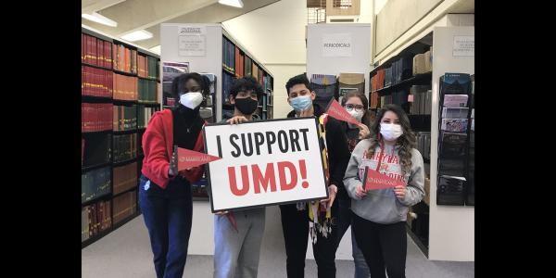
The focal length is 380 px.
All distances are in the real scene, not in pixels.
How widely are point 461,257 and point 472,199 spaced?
593 mm

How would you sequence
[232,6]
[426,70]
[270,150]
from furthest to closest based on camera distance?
[232,6], [426,70], [270,150]

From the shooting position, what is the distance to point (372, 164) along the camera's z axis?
7.06ft

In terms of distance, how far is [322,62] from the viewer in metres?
3.71

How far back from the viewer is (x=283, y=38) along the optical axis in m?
11.5

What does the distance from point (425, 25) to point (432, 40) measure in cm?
191

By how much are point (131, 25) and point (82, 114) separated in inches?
205

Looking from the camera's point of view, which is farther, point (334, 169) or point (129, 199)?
point (129, 199)

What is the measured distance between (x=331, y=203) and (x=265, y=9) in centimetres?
1045

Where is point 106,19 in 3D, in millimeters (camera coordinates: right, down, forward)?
(-3630, -2514, 7980)

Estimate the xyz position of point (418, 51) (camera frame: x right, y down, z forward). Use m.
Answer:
(2.11, -1.32, 5.69)

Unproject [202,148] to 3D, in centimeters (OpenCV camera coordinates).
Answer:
(-44, 6, 221)

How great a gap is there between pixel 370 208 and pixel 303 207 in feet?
1.25

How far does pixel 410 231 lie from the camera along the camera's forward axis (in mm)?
4727

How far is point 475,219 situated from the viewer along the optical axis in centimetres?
179

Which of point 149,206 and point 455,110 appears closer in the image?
point 149,206

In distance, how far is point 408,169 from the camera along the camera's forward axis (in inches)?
82.1

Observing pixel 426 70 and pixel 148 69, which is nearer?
pixel 426 70

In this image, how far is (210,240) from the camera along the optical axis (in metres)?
3.76

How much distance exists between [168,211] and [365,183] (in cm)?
119

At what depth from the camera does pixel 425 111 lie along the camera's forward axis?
4328mm

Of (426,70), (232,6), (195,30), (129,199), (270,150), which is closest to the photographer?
(270,150)

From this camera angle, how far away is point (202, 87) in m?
2.36
